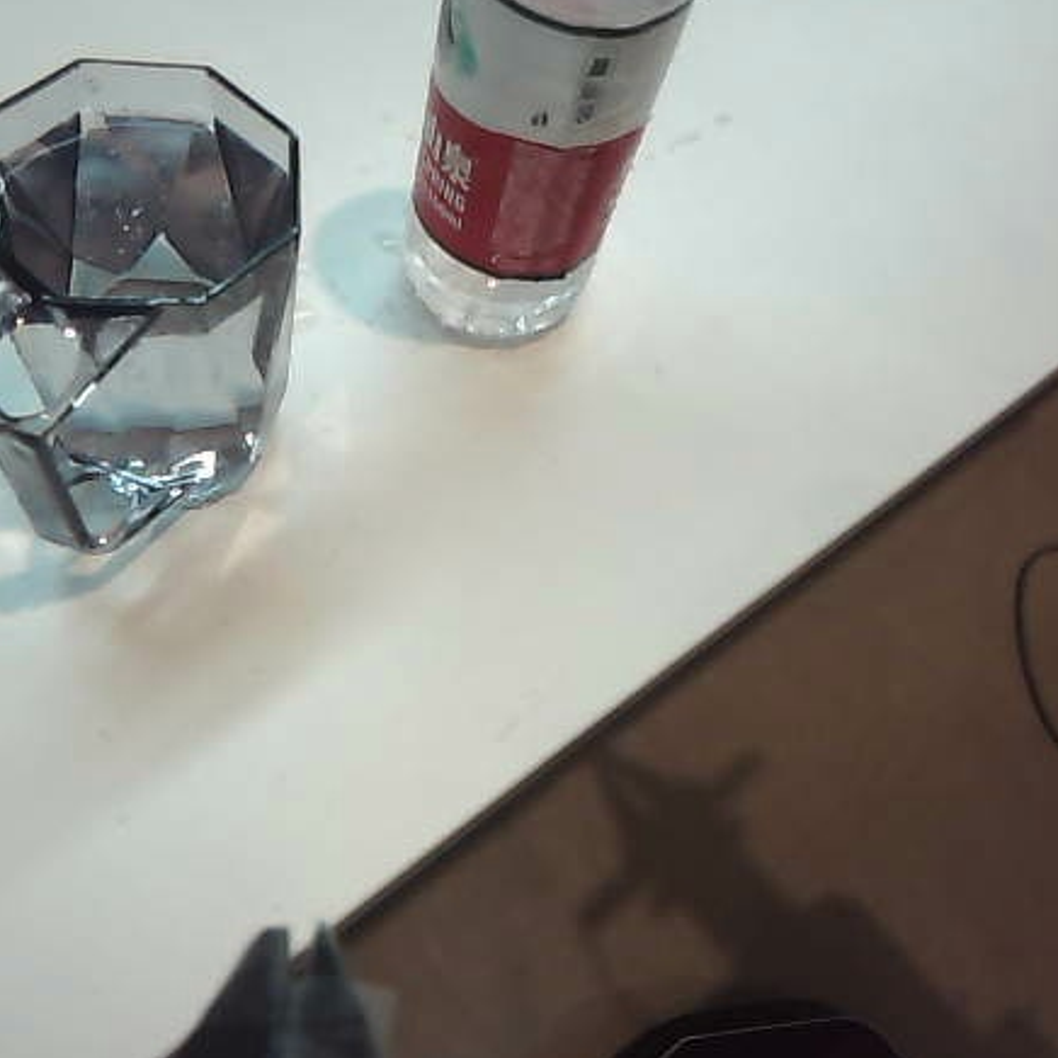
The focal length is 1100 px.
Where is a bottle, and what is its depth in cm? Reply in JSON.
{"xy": [559, 37], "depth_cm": 27.5}
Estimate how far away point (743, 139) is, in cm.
43.9
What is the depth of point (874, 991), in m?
0.828
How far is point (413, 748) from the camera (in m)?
0.307
